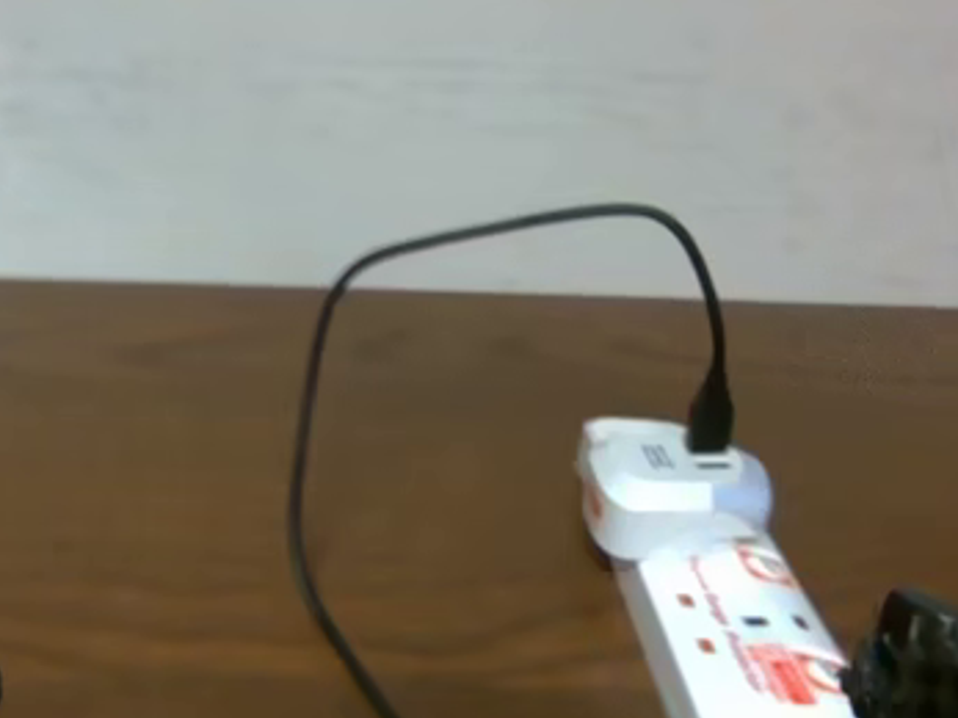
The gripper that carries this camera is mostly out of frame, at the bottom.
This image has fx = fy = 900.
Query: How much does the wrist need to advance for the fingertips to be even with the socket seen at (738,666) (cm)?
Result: about 15.8 cm
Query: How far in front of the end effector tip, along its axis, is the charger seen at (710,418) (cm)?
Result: about 23.8 cm
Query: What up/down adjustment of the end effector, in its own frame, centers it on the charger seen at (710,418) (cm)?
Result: 9.6 cm down
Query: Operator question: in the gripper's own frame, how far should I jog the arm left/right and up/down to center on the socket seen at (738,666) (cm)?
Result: 11.3 cm right; 14.7 cm down
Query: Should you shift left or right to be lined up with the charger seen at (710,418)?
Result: right
